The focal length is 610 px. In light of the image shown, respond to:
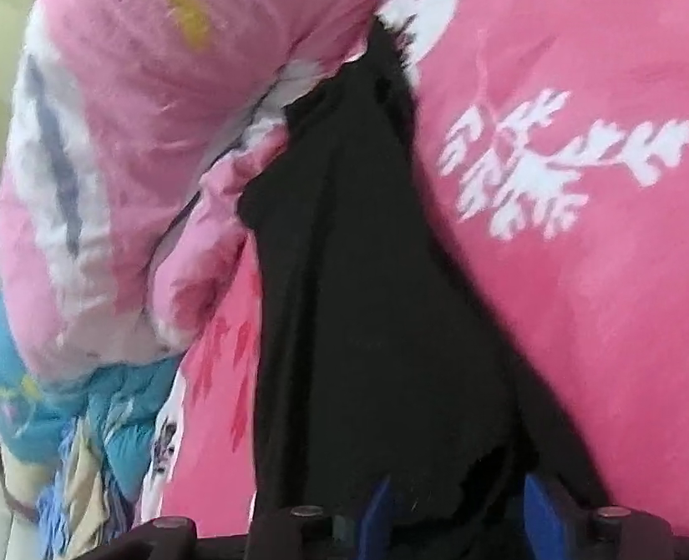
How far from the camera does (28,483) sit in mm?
1231

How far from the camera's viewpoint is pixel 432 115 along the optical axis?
14.57 inches

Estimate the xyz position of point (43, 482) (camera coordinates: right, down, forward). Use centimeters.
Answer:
(-68.4, 42.1, 121.5)

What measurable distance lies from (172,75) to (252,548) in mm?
655

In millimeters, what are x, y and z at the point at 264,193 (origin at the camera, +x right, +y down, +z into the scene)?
(-81, -86, 615)

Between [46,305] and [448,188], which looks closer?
[448,188]

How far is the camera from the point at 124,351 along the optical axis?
2.720 feet

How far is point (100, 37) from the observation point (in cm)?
62.4

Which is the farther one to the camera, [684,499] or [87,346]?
[87,346]

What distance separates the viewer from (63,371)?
85.1cm

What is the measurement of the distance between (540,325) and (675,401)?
6.4 centimetres

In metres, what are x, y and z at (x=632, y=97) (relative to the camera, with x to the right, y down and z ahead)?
(0.099, -0.067, 0.199)

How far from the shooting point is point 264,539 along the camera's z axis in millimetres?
85

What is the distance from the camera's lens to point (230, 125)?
28.57 inches

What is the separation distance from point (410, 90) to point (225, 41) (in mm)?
292

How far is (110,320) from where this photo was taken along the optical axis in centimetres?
79.1

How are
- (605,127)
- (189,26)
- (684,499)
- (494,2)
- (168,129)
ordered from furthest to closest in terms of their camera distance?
(168,129) → (189,26) → (494,2) → (605,127) → (684,499)

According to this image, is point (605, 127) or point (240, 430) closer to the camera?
point (605, 127)

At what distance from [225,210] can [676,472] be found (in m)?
0.636

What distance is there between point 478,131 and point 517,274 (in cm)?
11.0

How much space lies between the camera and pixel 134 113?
0.682 meters

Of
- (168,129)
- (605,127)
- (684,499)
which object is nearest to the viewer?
(684,499)
